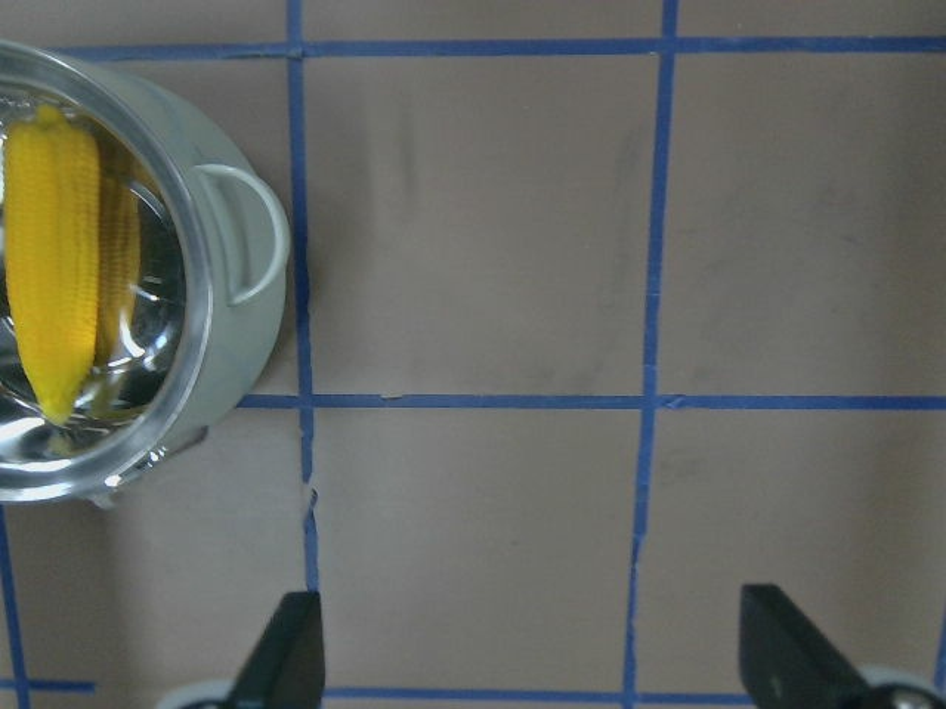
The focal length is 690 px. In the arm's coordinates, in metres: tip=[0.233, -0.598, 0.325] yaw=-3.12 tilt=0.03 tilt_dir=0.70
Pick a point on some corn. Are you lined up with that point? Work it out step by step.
Corn: pixel (50, 161)
Spot straight below the gripper: (507, 383)
Offset right in the image ≈ -0.250 m
Offset up in the image ≈ 0.142 m
Image right, in the arm's axes = (cos(yaw), sin(yaw)) = (cos(-3.12), sin(-3.12)) = (-1.000, -0.022)
Image up, in the arm's axes = (-sin(yaw), cos(yaw)) = (0.022, -1.000)
Move = offset right * image right + offset up * image up = -0.250 * (-1.000, -0.022) + 0.142 * (0.022, -1.000) = (0.253, -0.136) m
Goal = tip + move = (0.233, -0.598) + (0.253, -0.136) = (0.486, -0.734) m
Distance to move = sqrt(0.253^2 + (-0.136)^2) = 0.287 m
Lined up (within 0.02 m)? 0.287 >= 0.02, so no
